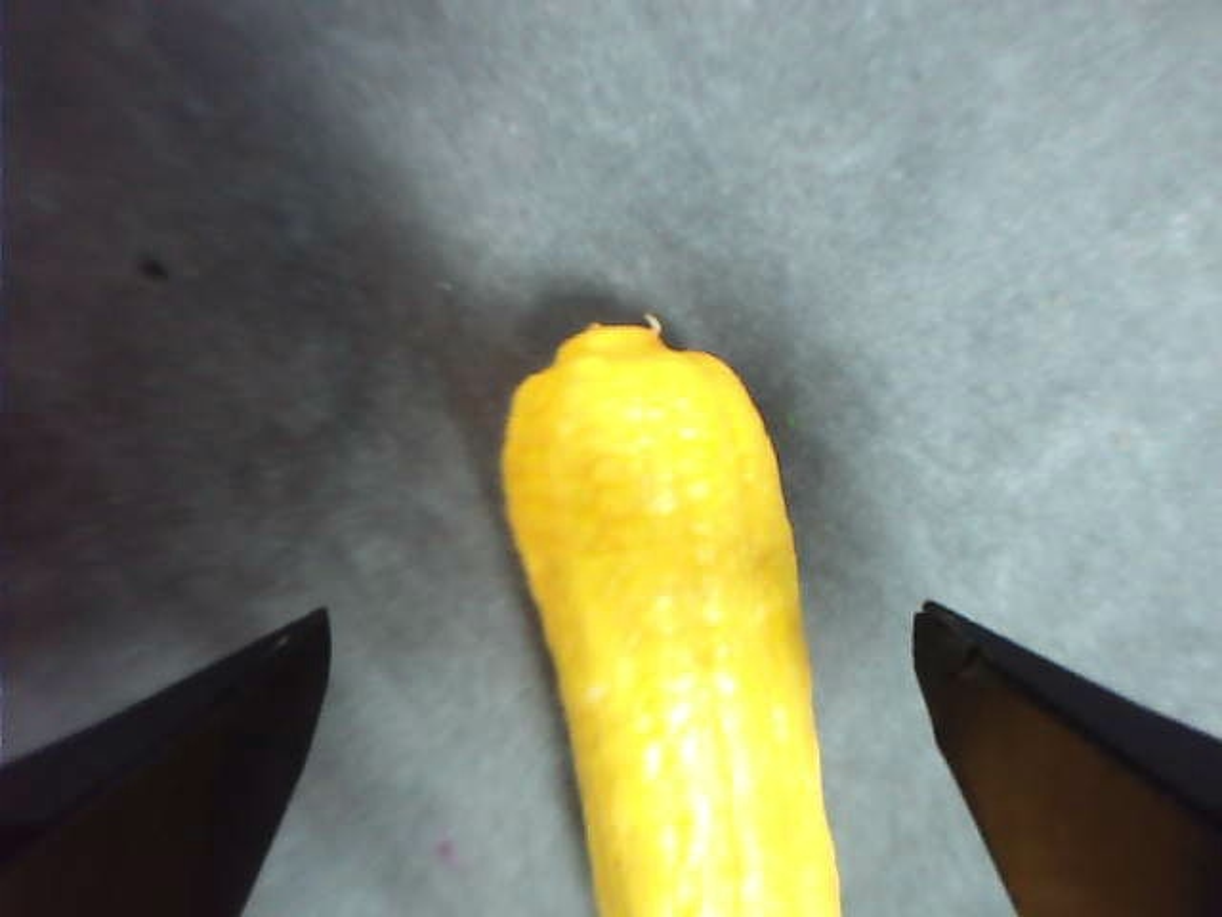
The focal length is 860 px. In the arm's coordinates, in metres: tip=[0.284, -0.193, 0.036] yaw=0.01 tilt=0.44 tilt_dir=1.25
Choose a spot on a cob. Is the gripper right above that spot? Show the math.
Cob: pixel (667, 631)
Where the gripper would land: (625, 635)
Gap right in the image ≈ 0.005 m
Gap up in the image ≈ 0.001 m
Image right, in the arm's axes = (cos(yaw), sin(yaw)) = (cos(0.01), sin(0.01)) = (1.000, 0.010)
Image up, in the arm's axes = (-sin(yaw), cos(yaw)) = (-0.010, 1.000)
Move = gap right * image right + gap up * image up = 0.005 * (1.000, 0.010) + 0.001 * (-0.010, 1.000) = (0.005, 0.001) m
Target = tip + move = (0.284, -0.193) + (0.005, 0.001) = (0.289, -0.192) m
Distance to move = sqrt(0.005^2 + 0.001^2) = 0.005 m
Lined up (within 0.02 m)? 0.005 < 0.02, so yes
